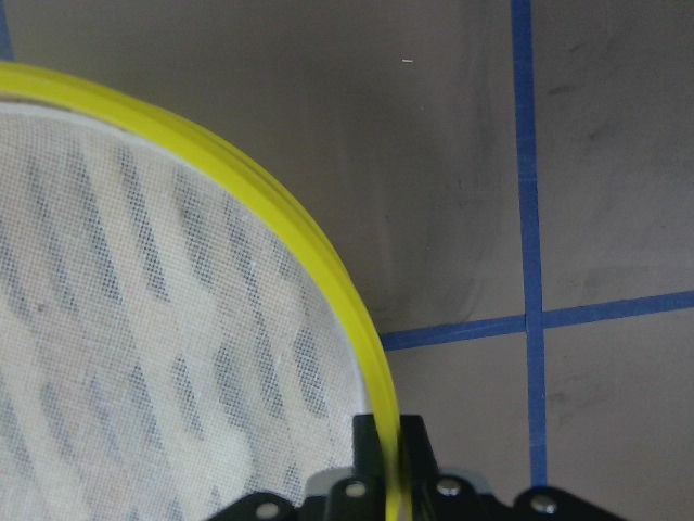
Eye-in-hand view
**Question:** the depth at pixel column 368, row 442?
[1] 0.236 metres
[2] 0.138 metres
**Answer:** 2

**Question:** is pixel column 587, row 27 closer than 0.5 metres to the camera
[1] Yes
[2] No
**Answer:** 1

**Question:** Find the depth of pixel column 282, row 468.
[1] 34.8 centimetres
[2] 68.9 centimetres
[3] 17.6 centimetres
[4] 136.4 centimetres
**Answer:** 3

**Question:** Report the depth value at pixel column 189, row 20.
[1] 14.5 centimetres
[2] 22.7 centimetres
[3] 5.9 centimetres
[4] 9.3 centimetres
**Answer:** 2

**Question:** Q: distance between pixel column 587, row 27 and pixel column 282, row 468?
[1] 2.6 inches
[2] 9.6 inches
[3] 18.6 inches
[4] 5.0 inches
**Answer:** 2

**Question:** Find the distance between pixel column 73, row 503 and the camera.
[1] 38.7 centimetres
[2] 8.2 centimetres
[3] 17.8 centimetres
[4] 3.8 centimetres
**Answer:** 3

